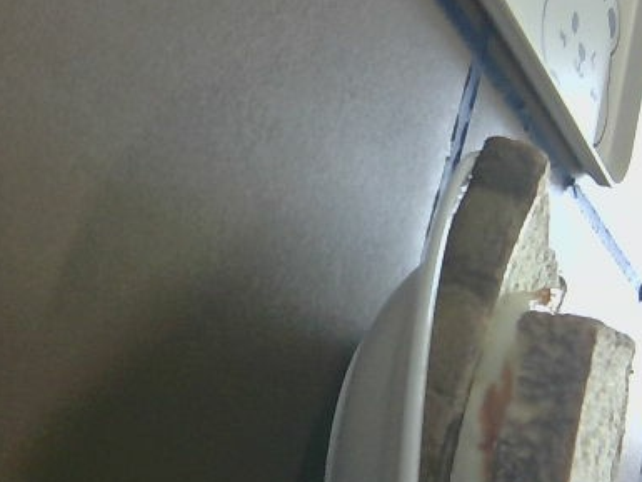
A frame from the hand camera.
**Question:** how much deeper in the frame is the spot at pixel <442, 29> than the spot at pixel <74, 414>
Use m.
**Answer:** 0.111 metres

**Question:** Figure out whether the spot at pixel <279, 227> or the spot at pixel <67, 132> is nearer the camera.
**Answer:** The spot at pixel <67, 132>

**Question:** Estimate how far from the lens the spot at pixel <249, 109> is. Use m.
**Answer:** 0.192 metres

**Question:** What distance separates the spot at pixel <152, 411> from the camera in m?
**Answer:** 0.175 metres

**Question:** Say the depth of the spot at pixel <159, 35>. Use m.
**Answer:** 0.167 metres

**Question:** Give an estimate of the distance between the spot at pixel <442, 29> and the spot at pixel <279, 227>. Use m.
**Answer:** 0.109 metres

